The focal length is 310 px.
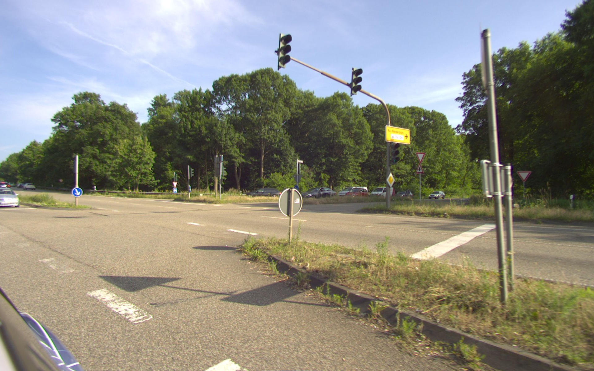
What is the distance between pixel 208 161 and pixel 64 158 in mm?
34863

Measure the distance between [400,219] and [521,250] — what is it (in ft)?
20.7

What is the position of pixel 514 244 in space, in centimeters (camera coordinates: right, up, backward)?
(521, -136, -722)

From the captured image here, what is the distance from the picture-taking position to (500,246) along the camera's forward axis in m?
7.02

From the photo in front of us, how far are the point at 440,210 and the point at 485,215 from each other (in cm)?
194

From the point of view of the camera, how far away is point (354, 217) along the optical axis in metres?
13.9

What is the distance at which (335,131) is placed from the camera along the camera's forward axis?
60.0 metres

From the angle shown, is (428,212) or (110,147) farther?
(110,147)

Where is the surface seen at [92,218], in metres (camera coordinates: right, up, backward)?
(-9.33, -1.53, -14.41)

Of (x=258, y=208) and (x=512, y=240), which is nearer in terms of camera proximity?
(x=512, y=240)

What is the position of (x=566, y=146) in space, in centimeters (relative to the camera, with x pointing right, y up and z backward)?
(1904, 257, -2145)

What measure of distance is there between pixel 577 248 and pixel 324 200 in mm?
19352

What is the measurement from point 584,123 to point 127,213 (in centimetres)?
2998

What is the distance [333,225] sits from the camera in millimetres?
10984

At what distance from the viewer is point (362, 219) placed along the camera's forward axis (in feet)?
42.0

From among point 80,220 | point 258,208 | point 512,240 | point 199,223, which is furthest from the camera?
point 258,208

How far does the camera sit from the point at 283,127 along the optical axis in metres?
70.1

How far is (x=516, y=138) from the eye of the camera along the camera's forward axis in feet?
97.3

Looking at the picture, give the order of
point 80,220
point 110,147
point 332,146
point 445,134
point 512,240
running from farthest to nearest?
point 445,134
point 332,146
point 110,147
point 80,220
point 512,240

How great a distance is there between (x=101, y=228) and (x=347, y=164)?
182 feet

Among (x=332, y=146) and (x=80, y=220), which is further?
(x=332, y=146)

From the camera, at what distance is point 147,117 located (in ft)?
242

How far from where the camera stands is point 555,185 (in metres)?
23.8
